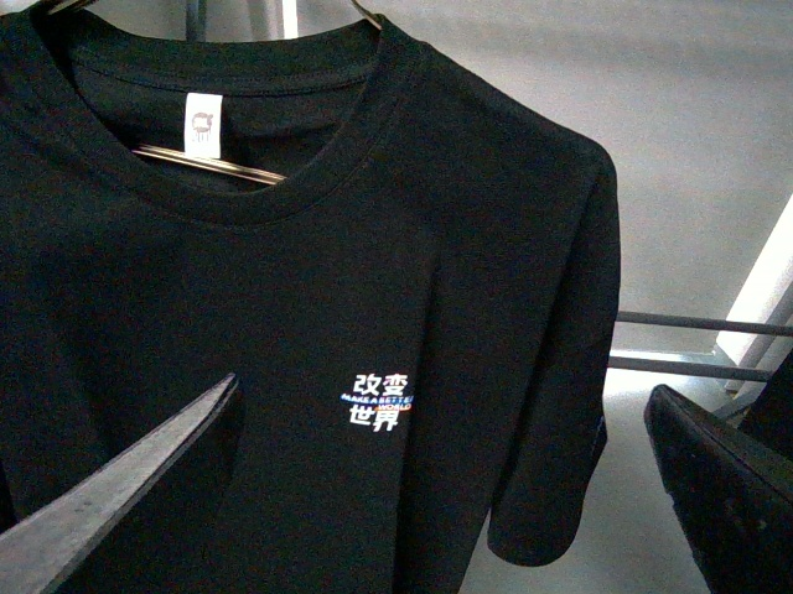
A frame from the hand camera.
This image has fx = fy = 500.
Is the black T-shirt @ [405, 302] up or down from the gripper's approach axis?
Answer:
down
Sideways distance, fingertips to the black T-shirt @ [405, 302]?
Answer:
0.3cm to the left
